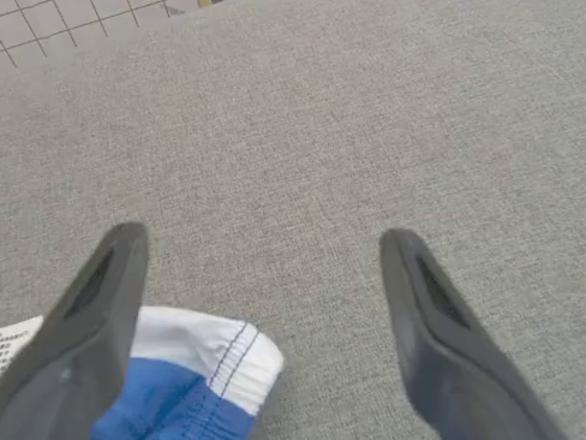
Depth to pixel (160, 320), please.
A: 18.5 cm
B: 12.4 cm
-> A
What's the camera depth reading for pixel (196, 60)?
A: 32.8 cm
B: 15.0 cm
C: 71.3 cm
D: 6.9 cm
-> A
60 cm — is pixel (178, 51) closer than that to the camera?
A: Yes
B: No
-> A
